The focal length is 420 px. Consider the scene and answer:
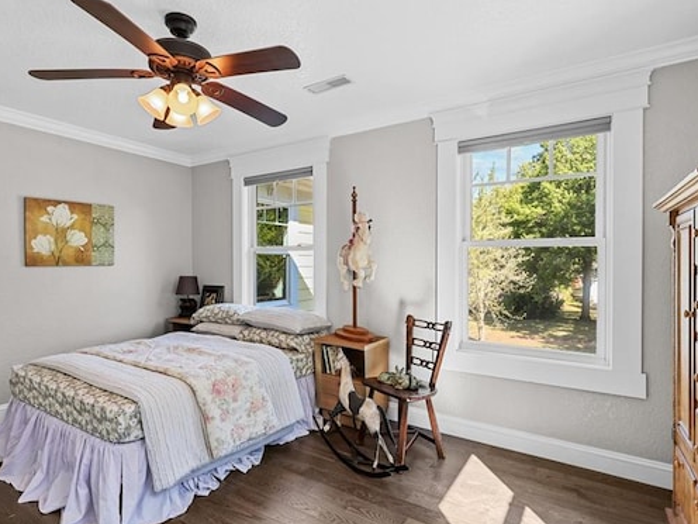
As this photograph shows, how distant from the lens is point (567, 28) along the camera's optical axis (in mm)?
2287

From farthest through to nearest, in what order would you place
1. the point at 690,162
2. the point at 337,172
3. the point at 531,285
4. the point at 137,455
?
the point at 337,172, the point at 531,285, the point at 690,162, the point at 137,455

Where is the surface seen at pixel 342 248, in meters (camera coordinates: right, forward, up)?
(-0.06, 3.47, 0.11)

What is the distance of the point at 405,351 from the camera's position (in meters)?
3.28

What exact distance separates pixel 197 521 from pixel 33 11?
2.64m

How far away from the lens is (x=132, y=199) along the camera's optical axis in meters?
4.14

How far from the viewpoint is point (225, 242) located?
4528 millimetres

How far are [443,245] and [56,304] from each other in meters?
3.32

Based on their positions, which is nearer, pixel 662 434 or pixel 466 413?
pixel 662 434

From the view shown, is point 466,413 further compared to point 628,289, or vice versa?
point 466,413

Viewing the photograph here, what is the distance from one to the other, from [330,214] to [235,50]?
1.68 m

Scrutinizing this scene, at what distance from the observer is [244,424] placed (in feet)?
8.27

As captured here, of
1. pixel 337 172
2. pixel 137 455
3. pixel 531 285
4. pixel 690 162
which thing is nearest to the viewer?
pixel 137 455

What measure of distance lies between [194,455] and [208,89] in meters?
1.92

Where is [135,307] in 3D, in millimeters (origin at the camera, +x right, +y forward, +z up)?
(-2184, 4180, -468)

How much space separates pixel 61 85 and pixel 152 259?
1.96m

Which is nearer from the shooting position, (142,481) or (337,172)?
(142,481)

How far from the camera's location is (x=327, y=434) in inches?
124

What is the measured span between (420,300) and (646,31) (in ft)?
6.83

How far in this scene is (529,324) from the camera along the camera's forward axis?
3.09 m

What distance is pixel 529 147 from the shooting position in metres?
3.06

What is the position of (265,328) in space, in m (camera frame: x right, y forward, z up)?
(-0.73, 3.59, -0.58)

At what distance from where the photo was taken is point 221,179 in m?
4.55
